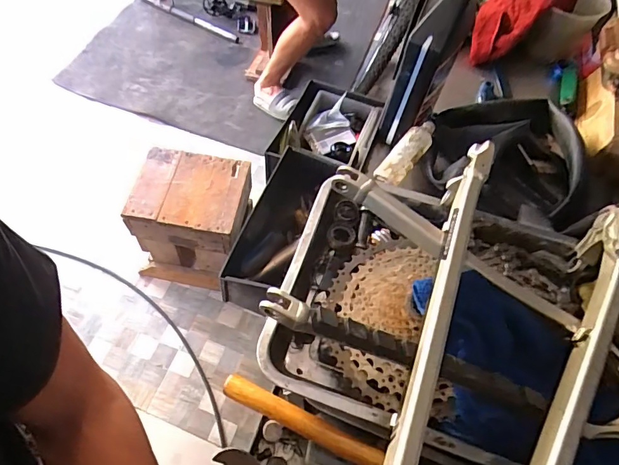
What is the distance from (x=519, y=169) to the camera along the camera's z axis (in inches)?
26.22

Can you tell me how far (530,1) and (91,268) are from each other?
1408 millimetres

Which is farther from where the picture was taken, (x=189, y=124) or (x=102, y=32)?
(x=102, y=32)

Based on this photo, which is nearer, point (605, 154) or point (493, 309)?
point (493, 309)

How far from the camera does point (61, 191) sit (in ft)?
6.663

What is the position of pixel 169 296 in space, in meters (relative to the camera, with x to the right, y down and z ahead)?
(-0.470, 0.215, 1.443)

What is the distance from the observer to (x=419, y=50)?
1.916ft

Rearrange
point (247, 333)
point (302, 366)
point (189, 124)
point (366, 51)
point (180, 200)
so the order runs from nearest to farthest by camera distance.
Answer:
point (302, 366), point (180, 200), point (247, 333), point (189, 124), point (366, 51)

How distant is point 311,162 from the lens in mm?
868

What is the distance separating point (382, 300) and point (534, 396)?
0.156 meters

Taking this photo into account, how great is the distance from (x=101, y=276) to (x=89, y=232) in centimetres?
71.7

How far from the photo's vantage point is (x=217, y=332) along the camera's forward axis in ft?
4.589

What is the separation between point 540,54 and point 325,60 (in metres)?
1.386

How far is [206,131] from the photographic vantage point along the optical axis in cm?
183.7

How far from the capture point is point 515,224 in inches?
22.50

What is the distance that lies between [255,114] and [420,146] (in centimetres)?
135.4

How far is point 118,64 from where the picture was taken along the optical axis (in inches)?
78.13

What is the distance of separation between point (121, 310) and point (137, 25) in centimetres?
149.4

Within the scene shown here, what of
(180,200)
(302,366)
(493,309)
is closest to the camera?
(493,309)

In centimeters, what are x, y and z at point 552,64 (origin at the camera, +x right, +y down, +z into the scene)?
(45.4, -31.6, 87.1)

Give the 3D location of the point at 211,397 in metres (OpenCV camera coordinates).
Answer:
(-0.297, 0.498, 1.310)

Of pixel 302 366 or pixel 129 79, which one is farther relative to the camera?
pixel 129 79

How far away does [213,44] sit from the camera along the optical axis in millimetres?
2075
